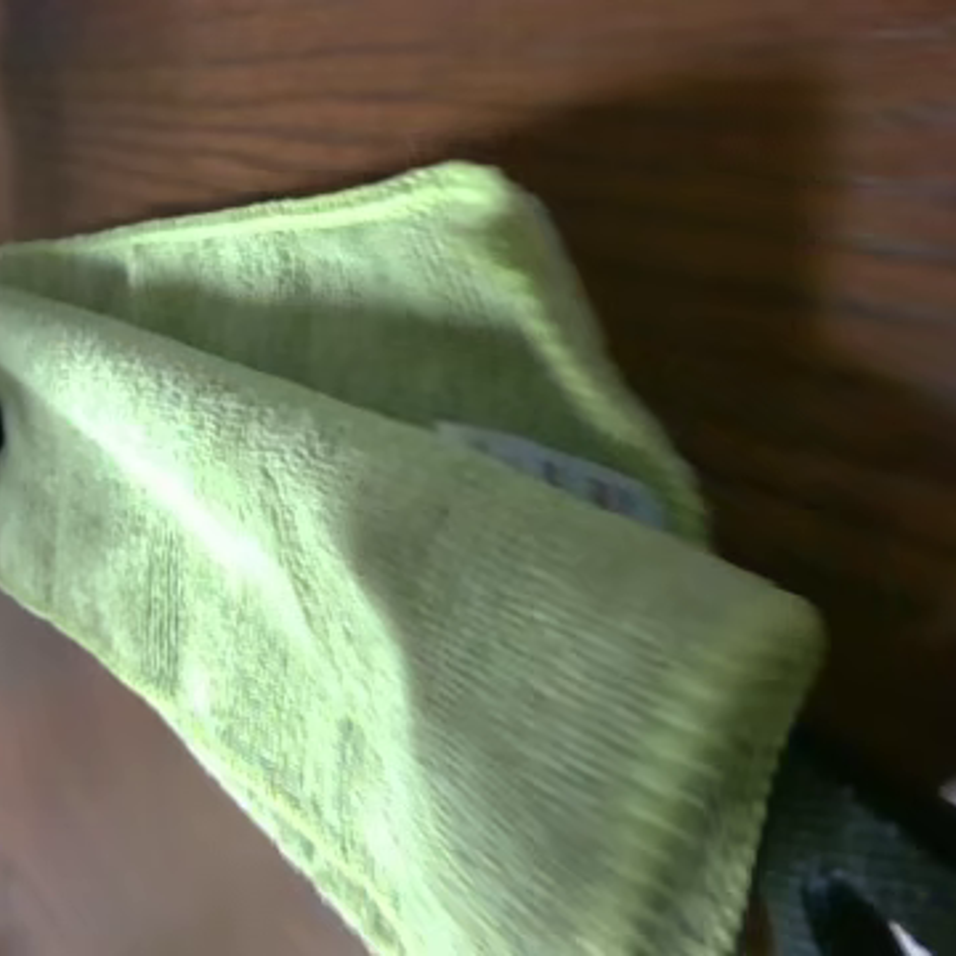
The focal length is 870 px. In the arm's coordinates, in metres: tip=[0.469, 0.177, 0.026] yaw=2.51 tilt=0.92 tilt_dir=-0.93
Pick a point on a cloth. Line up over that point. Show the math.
Cloth: at (466, 667)
Going straight down, the gripper lands at: (414, 764)
Error right in the picture ≈ 0.006 m
Error up in the picture ≈ 0.013 m
Picture right, in the arm's axes = (cos(yaw), sin(yaw)) = (cos(2.51), sin(2.51)) = (-0.807, 0.590)
Picture up, in the arm's axes = (-sin(yaw), cos(yaw)) = (-0.590, -0.807)
Move = error right × picture right + error up × picture up = 0.006 × (-0.807, 0.590) + 0.013 × (-0.590, -0.807) = (-0.013, -0.007) m
Goal = tip + move = (0.469, 0.177) + (-0.013, -0.007) = (0.456, 0.170) m
Distance to move = √((-0.013)² + (-0.007)²) = 0.015 m
Lined up before moving (within 0.02 m)? 0.015 < 0.02, so yes
